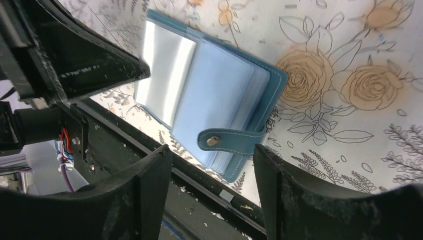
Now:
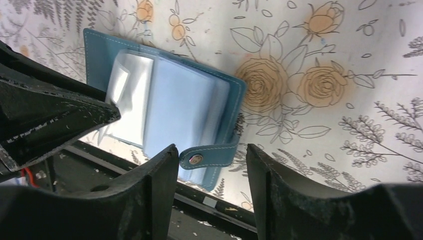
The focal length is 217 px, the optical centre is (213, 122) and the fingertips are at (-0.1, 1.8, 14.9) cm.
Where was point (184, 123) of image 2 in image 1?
[216, 108]
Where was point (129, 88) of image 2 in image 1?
[170, 67]
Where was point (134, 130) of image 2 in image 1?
[167, 109]
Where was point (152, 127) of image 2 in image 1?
[184, 108]
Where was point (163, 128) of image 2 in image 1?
[195, 110]
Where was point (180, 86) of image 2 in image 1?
[218, 70]
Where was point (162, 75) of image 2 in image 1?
[203, 58]
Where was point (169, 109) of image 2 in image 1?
[203, 91]
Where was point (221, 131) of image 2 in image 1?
[253, 122]
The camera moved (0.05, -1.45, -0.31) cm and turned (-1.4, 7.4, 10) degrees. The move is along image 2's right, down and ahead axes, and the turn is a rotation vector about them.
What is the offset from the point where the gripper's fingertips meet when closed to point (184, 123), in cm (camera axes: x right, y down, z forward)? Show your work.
Same point in image 1: (216, 108)
Lens distortion: small
Without the rotation = (216, 108) rotated by (1.4, -7.4, -10) degrees = (185, 105)
Parallax in y = 105 - 123 = -18 px
Pixels from centre = 105 - 122 = -17 px
Depth = (focal length * move down - pixels from centre * move ahead) / parallax = (217 * (-1.45) - (-17) * (-0.31)) / (-18) = (-314.65 - 5.27) / (-18) = -319.92 / (-18) = 17.8 cm
Right of the camera = (x - centre x) * depth / focal length = (184 - 213) * 17.8 / 217 = -2.4 cm
Down from the camera = (y - centre y) * depth / focal length = (123 - 122) * 17.8 / 217 = 0.1 cm
From the fingertips = (right, down, depth) - fingertips = (-2.4, 0.1, 17.8) - (-0.1, 1.8, 14.9) = (-2.3, -1.7, 2.9) cm
Between the fingers? no
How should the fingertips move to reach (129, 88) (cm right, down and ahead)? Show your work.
Same point in image 1: (170, 67)
Lens distortion: small
Without the rotation = (170, 67) rotated by (1.4, -7.4, -10) degrees = (130, 70)
Parallax in y = 70 - 88 = -18 px
Pixels from centre = 70 - 122 = -52 px
Depth = (focal length * move down - pixels from centre * move ahead) / parallax = (217 * (-1.45) - (-52) * (-0.31)) / (-18) = (-314.65 - 16.12) / (-18) = -330.77 / (-18) = 18.4 cm
Right of the camera = (x - centre x) * depth / focal length = (129 - 213) * 18.4 / 217 = -7.1 cm
Down from the camera = (y - centre y) * depth / focal length = (88 - 122) * 18.4 / 217 = -2.9 cm
From the fingertips = (right, down, depth) - fingertips = (-7.1, -2.9, 18.4) - (-0.1, 1.8, 14.9) = (-7.0, -4.7, 3.5) cm
Between the fingers? no
